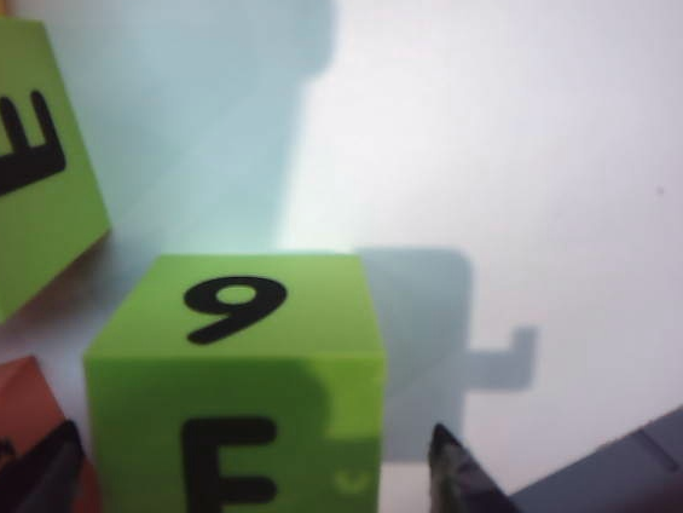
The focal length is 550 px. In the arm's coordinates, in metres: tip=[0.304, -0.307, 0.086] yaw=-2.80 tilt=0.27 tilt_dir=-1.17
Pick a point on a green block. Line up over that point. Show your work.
Green block: pixel (7, 203)
Spot straight below the gripper: (254, 436)
Offset right in the picture ≈ -0.045 m
Offset up in the picture ≈ 0.038 m
Picture right, in the arm's axes = (cos(yaw), sin(yaw)) = (cos(-2.80), sin(-2.80)) = (-0.942, -0.335)
Picture up, in the arm's axes = (-sin(yaw), cos(yaw)) = (0.335, -0.942)
Move = offset right × picture right + offset up × picture up = -0.045 × (-0.942, -0.335) + 0.038 × (0.335, -0.942) = (0.055, -0.021) m
New position = tip + move = (0.304, -0.307) + (0.055, -0.021) = (0.359, -0.328) m
Distance to move = √(0.055² + (-0.021)²) = 0.059 m
Already lined up (within 0.02 m)? 0.059 ≥ 0.02, so no
